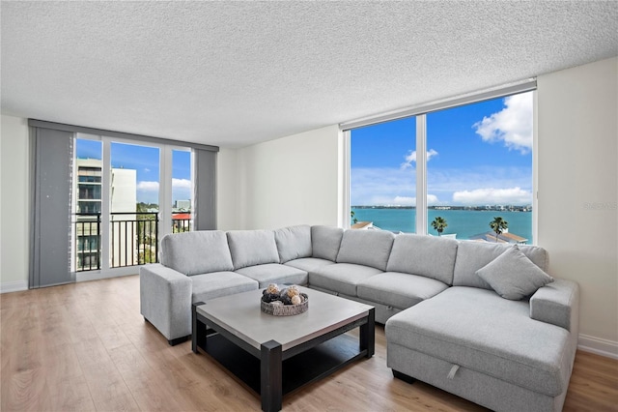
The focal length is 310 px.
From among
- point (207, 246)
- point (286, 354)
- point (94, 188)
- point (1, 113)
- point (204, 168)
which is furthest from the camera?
point (204, 168)

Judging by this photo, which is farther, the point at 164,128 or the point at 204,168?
the point at 204,168

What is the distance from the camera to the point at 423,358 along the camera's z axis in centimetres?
192

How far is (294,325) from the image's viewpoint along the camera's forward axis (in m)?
2.03

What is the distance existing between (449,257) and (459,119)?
182 cm

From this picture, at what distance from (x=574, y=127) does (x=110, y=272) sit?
6.17 metres

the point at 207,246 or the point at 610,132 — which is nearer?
the point at 610,132

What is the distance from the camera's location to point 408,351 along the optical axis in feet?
6.52

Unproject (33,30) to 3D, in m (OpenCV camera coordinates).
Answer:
(-1.86, -1.18, 2.07)

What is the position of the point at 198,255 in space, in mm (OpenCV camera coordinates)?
(-1166, 524, 3236)

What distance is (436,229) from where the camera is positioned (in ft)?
12.5

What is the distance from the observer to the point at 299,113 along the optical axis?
405 cm

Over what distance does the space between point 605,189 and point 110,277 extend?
6237mm

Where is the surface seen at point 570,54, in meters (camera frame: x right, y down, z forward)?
(2.06, -1.19, 2.42)

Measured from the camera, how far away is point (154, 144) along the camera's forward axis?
17.9 ft

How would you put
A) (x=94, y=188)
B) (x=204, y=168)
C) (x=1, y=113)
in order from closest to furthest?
(x=1, y=113) → (x=94, y=188) → (x=204, y=168)

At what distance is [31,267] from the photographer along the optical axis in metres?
4.26

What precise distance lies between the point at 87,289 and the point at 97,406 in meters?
3.06

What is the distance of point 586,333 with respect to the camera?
8.42 ft

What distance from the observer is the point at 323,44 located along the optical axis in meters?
2.26

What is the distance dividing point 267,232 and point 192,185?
2.80 m

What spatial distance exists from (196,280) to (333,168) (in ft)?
8.54

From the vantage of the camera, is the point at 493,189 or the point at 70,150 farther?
the point at 70,150
